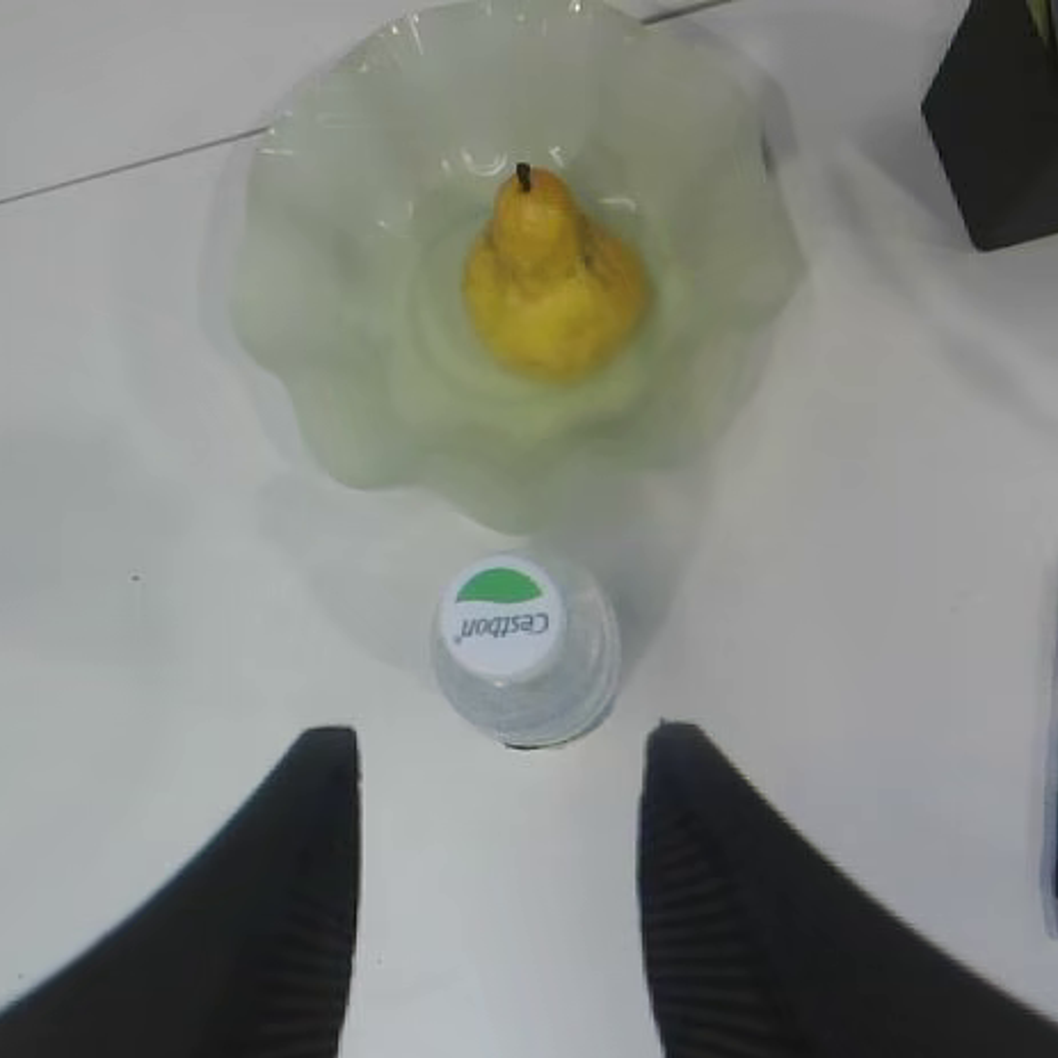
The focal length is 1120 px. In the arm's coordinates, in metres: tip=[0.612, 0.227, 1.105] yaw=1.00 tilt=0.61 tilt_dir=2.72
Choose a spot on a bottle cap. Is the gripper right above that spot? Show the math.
Bottle cap: pixel (503, 611)
Going straight down, the gripper lands at: (567, 791)
Gap right in the image ≈ -0.011 m
Gap up in the image ≈ 0.044 m
Image right, in the arm's axes = (cos(yaw), sin(yaw)) = (cos(1.00), sin(1.00)) = (0.540, 0.841)
Image up, in the arm's axes = (-sin(yaw), cos(yaw)) = (-0.841, 0.540)
Move = gap right × image right + gap up × image up = -0.011 × (0.540, 0.841) + 0.044 × (-0.841, 0.540) = (-0.043, 0.015) m
Goal = tip + move = (0.612, 0.227) + (-0.043, 0.015) = (0.569, 0.242) m
Length of the move = √((-0.043)² + 0.015²) = 0.046 m
Lined up (within 0.02 m)? 0.046 ≥ 0.02, so no
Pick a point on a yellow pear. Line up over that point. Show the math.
Yellow pear: pixel (554, 284)
Going straight down, the gripper lands at: (567, 791)
Gap right in the image ≈ -0.002 m
Gap up in the image ≈ 0.181 m
Image right, in the arm's axes = (cos(yaw), sin(yaw)) = (cos(1.00), sin(1.00)) = (0.540, 0.841)
Image up, in the arm's axes = (-sin(yaw), cos(yaw)) = (-0.841, 0.540)
Move = gap right × image right + gap up × image up = -0.002 × (0.540, 0.841) + 0.181 × (-0.841, 0.540) = (-0.153, 0.096) m
Goal = tip + move = (0.612, 0.227) + (-0.153, 0.096) = (0.459, 0.323) m
Length of the move = √((-0.153)² + 0.096²) = 0.181 m
Lined up before the move (within 0.02 m)? 0.181 ≥ 0.02, so no
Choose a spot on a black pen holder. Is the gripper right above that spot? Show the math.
Black pen holder: pixel (1036, 170)
Going straight down, the gripper lands at: (567, 791)
Gap right in the image ≈ 0.169 m
Gap up in the image ≈ 0.219 m
Image right, in the arm's axes = (cos(yaw), sin(yaw)) = (cos(1.00), sin(1.00)) = (0.540, 0.841)
Image up, in the arm's axes = (-sin(yaw), cos(yaw)) = (-0.841, 0.540)
Move = gap right × image right + gap up × image up = 0.169 × (0.540, 0.841) + 0.219 × (-0.841, 0.540) = (-0.093, 0.260) m
Goal = tip + move = (0.612, 0.227) + (-0.093, 0.260) = (0.519, 0.487) m
Length of the move = √((-0.093)² + 0.260²) = 0.276 m
Lined up (within 0.02 m)? 0.276 ≥ 0.02, so no
